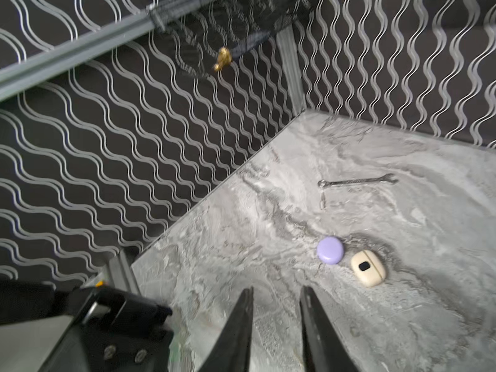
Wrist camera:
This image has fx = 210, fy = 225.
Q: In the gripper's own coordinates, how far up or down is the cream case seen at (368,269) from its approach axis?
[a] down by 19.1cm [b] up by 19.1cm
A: [a] down by 19.1cm
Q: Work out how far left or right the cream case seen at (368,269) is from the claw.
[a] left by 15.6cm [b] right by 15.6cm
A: [b] right by 15.6cm
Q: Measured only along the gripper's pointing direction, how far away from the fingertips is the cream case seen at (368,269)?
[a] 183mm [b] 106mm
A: [a] 183mm
